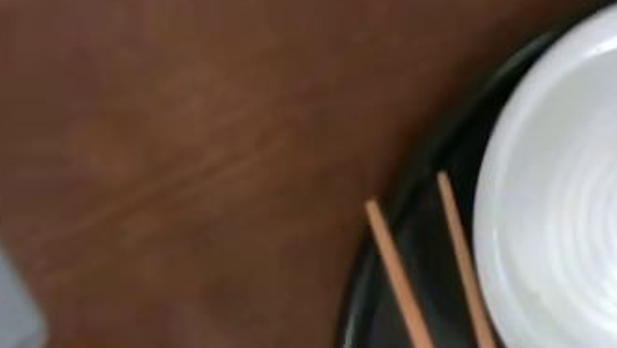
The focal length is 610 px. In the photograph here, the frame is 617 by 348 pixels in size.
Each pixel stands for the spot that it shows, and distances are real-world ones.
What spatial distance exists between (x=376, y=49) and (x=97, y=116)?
115 mm

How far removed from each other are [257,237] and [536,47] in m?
0.142

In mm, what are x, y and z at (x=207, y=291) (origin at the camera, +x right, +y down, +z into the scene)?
(-42, 50, 263)

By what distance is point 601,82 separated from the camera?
0.246 meters

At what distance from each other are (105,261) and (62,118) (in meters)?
0.059

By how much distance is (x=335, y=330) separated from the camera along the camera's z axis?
0.854 ft

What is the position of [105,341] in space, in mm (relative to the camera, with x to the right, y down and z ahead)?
(-84, 71, 266)

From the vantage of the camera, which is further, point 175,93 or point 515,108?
point 175,93

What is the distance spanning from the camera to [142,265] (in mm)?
264

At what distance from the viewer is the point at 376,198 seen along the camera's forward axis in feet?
0.848

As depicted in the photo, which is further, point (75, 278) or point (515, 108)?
point (75, 278)

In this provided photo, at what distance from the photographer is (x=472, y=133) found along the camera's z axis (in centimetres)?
24.8

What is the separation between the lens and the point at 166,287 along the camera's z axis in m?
0.264

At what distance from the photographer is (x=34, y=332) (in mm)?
257

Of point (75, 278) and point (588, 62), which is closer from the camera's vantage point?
point (588, 62)

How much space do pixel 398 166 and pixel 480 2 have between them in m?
0.077

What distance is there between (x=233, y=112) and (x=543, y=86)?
0.129 metres

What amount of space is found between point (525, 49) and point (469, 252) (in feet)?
0.292

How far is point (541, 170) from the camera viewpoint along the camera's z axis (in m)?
0.248

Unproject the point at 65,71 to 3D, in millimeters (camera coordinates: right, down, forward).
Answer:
(-93, -39, 264)

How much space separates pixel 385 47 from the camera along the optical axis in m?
0.257
